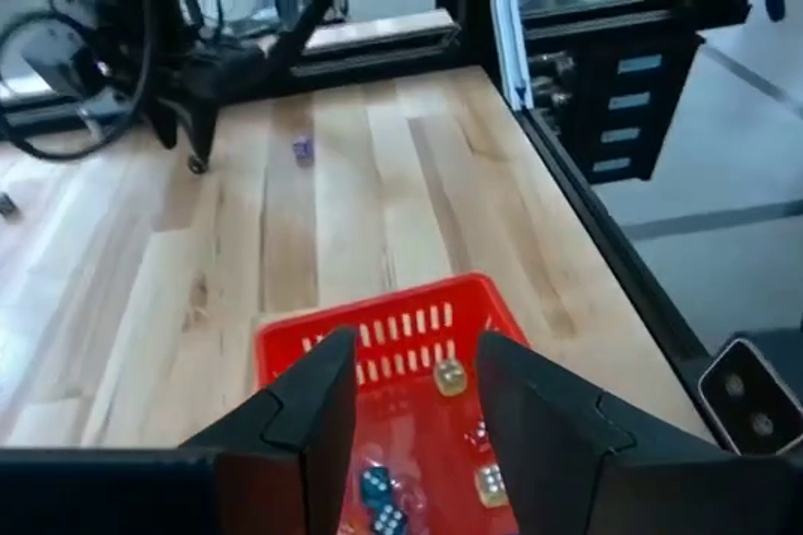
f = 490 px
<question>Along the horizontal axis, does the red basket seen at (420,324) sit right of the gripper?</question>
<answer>yes</answer>
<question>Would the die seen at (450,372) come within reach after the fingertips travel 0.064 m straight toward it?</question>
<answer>no</answer>
